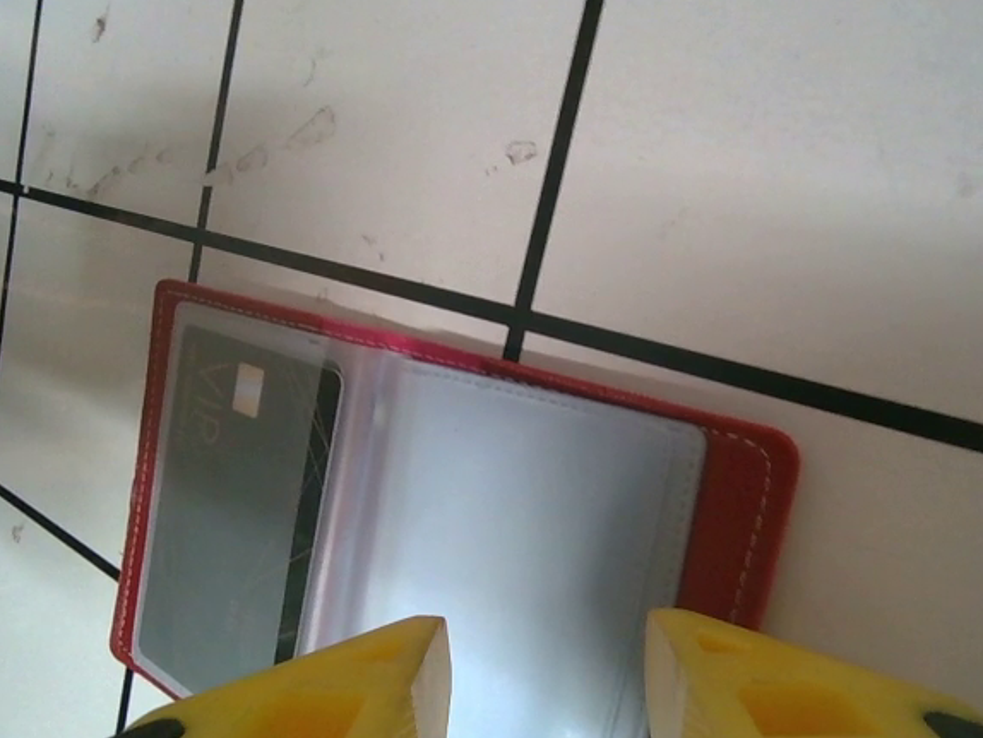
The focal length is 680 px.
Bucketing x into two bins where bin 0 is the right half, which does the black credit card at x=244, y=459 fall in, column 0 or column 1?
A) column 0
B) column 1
B) column 1
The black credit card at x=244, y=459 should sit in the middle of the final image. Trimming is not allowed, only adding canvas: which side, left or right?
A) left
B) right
A) left
